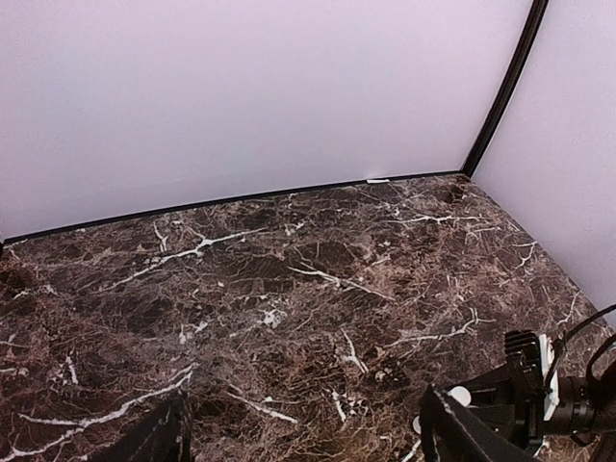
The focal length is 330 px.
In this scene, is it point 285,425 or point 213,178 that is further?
point 213,178

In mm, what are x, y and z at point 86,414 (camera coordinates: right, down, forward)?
(-235, 199, 272)

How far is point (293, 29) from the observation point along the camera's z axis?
17.50 inches

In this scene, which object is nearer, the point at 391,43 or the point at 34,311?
the point at 34,311

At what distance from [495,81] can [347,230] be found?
2.012ft

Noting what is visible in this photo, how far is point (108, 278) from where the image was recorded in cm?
40.9

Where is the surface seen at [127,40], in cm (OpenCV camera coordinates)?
(-23.0, -25.6, 34.9)

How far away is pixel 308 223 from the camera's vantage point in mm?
576

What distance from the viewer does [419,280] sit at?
52.3 centimetres

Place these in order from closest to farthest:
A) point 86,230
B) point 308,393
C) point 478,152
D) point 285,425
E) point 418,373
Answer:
1. point 285,425
2. point 308,393
3. point 418,373
4. point 86,230
5. point 478,152

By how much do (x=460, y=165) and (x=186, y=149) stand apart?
30.99 inches

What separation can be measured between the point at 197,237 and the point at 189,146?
0.487 feet

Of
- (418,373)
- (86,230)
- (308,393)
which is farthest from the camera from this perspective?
(86,230)

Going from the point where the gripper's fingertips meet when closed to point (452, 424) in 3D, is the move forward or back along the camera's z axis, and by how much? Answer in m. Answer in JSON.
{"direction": "back", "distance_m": 0.024}

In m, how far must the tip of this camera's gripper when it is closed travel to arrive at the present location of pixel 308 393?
0.29

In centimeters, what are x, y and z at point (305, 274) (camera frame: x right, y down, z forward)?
(0.9, 6.2, 49.0)

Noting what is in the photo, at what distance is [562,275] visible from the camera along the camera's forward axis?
24.23 inches

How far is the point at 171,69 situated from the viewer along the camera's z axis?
40.8 centimetres

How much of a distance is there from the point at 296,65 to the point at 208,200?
288mm

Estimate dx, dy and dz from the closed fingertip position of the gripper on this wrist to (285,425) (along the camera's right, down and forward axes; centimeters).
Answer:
(-1.8, 15.7, 22.7)

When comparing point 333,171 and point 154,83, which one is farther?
point 333,171

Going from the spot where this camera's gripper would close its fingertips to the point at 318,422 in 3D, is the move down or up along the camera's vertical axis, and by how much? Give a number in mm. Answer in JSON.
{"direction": "down", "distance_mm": 158}

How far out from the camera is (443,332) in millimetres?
450

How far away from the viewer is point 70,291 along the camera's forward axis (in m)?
0.38

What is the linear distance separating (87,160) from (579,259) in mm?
1091

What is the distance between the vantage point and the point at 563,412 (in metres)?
0.19

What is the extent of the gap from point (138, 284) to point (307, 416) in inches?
11.02
